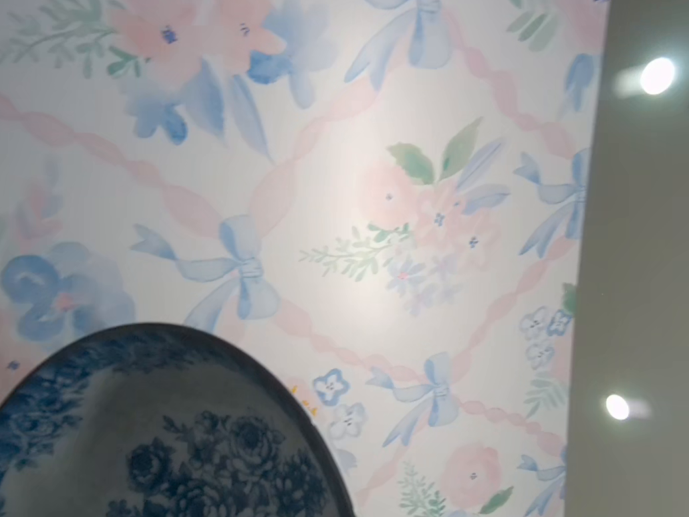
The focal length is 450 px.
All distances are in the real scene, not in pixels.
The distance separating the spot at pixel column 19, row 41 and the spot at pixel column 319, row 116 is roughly 12.5 inches.
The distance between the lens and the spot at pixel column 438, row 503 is 32.8 inches.
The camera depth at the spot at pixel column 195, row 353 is 4.7 inches.
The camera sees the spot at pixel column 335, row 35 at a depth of 22.6 inches.
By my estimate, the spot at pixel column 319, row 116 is 23.4 inches from the camera.
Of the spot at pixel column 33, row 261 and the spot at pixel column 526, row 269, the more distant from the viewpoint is the spot at pixel column 526, row 269.
